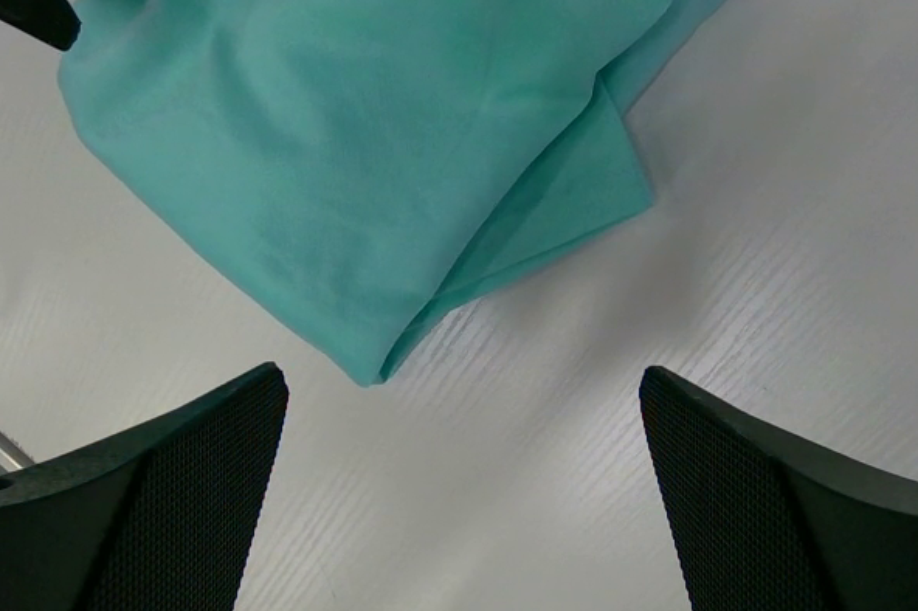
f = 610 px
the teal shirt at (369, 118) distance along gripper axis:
3.6 in.
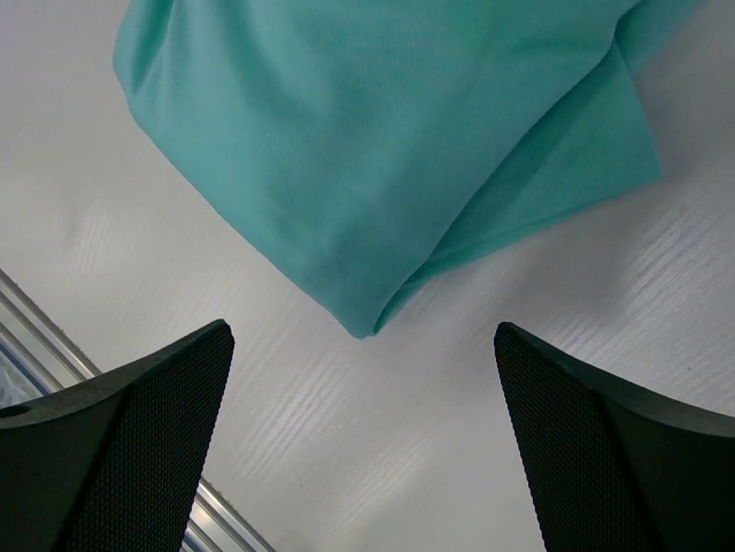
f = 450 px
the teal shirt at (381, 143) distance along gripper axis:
2.0 in.
